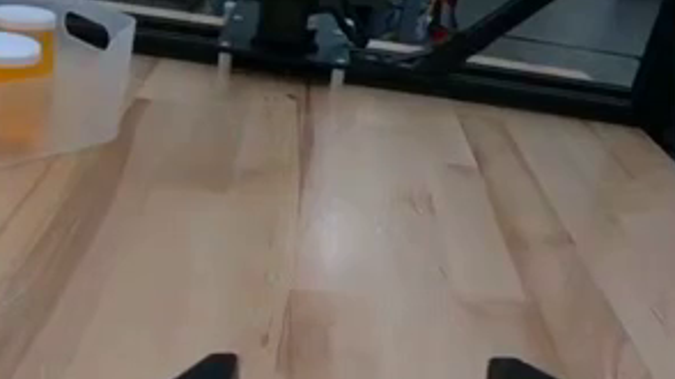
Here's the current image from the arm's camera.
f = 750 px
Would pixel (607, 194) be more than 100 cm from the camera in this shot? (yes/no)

no

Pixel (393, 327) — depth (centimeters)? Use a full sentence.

Pixel (393, 327) is at a depth of 37.4 cm.

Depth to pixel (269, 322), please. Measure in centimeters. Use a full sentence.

From the viewpoint of this photo, pixel (269, 322) is 36.0 cm away.

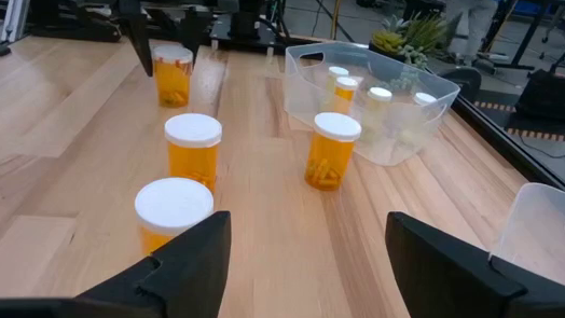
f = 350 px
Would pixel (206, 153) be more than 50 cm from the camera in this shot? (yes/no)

no

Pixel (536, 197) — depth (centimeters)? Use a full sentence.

Pixel (536, 197) is at a depth of 26.1 cm.

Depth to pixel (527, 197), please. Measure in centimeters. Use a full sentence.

From the viewpoint of this photo, pixel (527, 197) is 26.1 cm away.

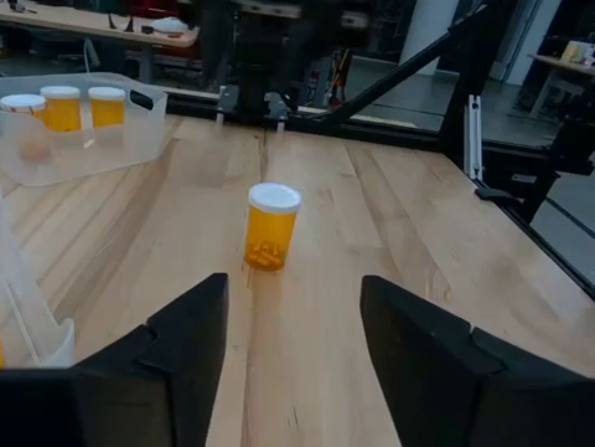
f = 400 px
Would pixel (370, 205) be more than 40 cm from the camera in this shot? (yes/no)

yes

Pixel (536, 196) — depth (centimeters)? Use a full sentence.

Pixel (536, 196) is at a depth of 79.4 cm.

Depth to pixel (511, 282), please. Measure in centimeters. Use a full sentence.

From the viewpoint of this photo, pixel (511, 282) is 41.3 cm away.

